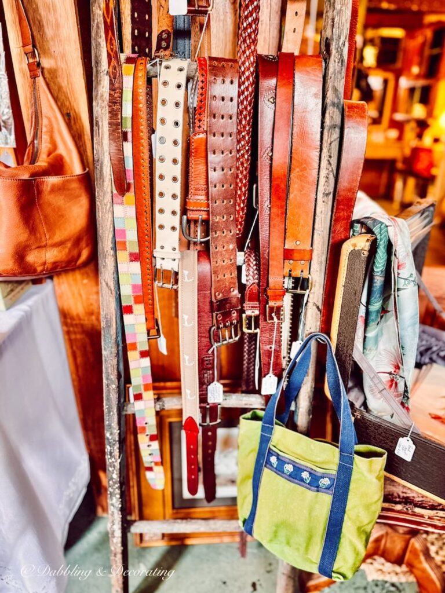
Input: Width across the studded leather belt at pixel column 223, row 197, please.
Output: 38 mm
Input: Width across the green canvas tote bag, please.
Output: 254 mm
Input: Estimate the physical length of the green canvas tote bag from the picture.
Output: 406 mm
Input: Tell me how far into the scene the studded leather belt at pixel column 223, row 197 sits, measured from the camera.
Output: 939 mm
